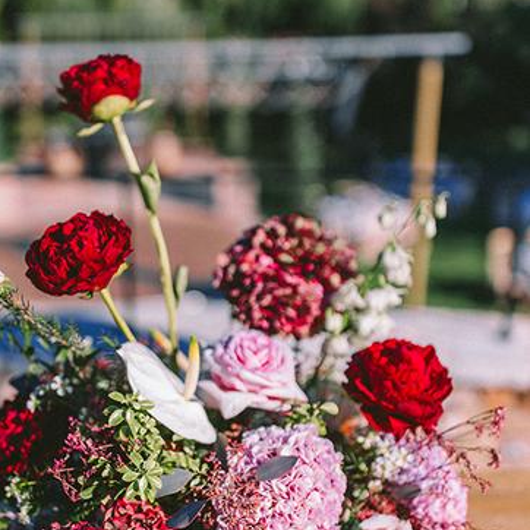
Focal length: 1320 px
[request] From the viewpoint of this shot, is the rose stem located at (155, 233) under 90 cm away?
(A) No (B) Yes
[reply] (A) No
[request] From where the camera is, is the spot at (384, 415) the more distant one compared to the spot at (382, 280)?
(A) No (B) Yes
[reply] (A) No
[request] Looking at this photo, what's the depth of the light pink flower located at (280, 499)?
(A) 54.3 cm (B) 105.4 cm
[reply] (B) 105.4 cm
